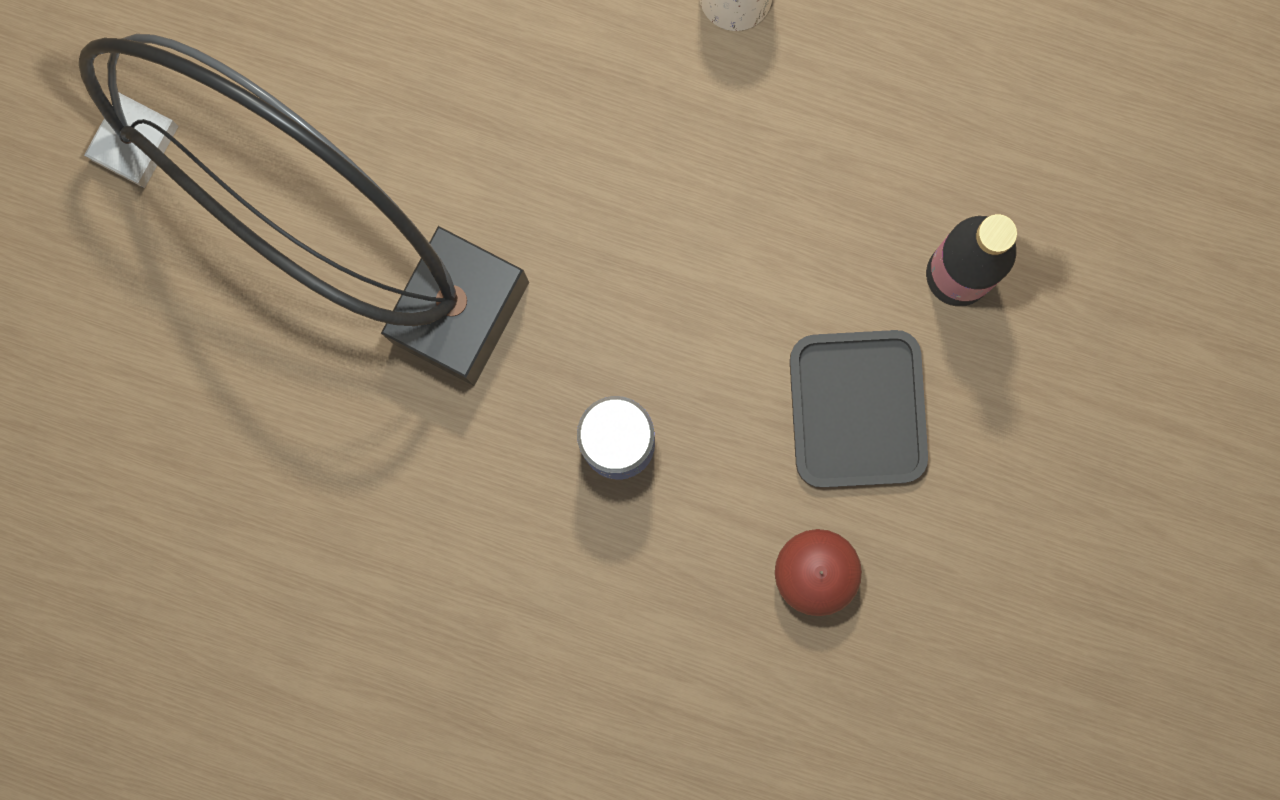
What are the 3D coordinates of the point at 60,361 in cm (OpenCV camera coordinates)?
(-52.9, -3.5, 194.9)

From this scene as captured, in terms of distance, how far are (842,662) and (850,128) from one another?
0.486 meters

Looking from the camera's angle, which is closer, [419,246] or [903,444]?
[419,246]

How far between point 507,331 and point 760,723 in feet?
1.382

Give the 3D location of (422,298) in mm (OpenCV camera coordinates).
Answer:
(-184, -86, 1805)

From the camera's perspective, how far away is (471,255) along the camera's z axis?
1867 mm

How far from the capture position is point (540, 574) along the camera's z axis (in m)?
1.927

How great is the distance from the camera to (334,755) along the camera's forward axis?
6.287 feet

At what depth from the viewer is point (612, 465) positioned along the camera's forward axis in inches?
71.36

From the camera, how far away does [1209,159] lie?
76.82 inches

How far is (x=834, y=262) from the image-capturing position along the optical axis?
1948 mm

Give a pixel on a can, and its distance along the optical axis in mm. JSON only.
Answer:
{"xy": [616, 437], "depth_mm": 1815}

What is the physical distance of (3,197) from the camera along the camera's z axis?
1.962m

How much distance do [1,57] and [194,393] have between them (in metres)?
0.362

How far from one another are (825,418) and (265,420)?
0.508m

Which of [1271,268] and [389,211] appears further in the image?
[1271,268]

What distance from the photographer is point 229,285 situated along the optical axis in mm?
1953

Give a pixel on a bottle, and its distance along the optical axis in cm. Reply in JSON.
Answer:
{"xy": [972, 259], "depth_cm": 177.3}
